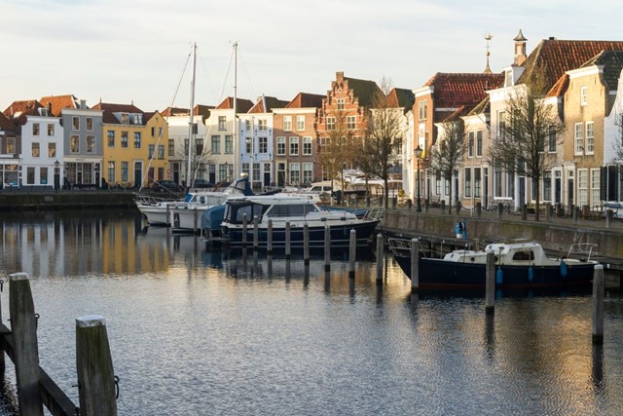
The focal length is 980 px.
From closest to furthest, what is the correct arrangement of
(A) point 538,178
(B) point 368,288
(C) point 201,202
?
(B) point 368,288, (A) point 538,178, (C) point 201,202

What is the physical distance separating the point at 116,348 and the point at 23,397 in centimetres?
994

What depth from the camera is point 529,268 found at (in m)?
35.7

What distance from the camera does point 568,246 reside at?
40156 mm

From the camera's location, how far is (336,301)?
34375 mm

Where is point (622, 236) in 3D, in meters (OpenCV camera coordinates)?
(11.43, 1.04, 36.06)

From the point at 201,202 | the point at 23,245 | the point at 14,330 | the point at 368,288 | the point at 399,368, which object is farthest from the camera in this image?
the point at 201,202

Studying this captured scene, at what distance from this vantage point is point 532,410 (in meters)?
20.0

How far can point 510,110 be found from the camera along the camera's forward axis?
180 feet

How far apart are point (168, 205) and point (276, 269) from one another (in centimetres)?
3225

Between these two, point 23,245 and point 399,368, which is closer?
point 399,368

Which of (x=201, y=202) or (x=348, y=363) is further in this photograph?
(x=201, y=202)

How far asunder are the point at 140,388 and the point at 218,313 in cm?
1025

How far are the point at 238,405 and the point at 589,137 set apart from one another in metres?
39.2

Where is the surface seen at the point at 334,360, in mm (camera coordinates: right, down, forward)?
(571, 3814, 24484)

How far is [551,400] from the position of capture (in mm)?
20641

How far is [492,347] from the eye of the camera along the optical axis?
26016 millimetres

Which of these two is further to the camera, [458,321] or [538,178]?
[538,178]

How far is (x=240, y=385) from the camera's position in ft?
72.1

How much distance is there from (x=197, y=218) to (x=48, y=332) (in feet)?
130

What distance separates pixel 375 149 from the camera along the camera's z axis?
241 ft

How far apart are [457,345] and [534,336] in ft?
8.94

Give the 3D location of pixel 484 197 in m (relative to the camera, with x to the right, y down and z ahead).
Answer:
(11.78, -0.73, 66.88)
